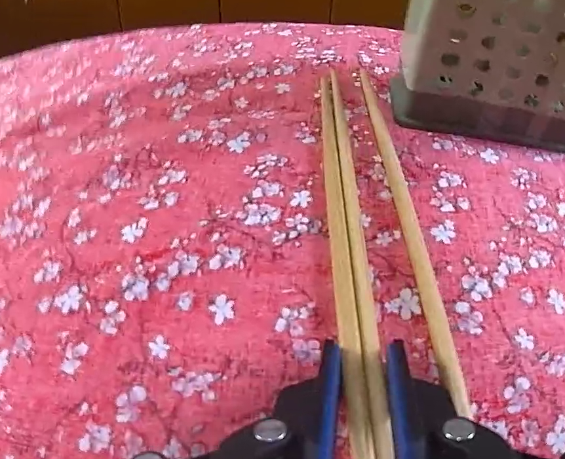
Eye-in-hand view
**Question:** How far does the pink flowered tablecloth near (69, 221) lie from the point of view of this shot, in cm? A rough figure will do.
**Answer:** around 17 centimeters

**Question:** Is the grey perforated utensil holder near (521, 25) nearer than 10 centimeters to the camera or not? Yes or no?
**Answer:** no

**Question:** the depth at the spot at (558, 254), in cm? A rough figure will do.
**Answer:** around 15 centimeters

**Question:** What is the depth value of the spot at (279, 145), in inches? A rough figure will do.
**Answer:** around 8 inches

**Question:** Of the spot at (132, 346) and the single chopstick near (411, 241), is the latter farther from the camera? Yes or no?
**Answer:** yes

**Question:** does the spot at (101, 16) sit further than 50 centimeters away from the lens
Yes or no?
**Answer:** yes

